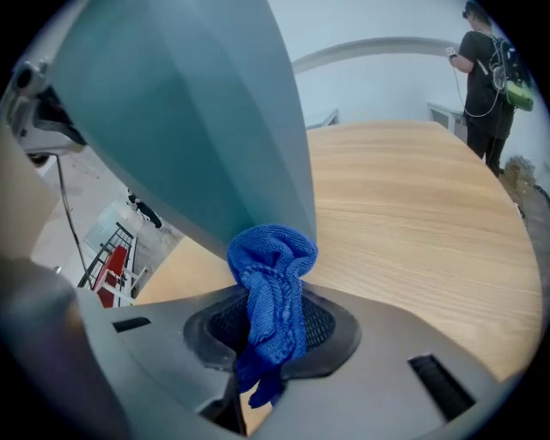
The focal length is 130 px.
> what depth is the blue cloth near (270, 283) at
0.084 m
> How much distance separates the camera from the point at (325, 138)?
0.487 m
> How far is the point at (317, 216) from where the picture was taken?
0.211 m
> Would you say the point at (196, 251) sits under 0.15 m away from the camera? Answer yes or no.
no
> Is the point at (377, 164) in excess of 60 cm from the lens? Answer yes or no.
no
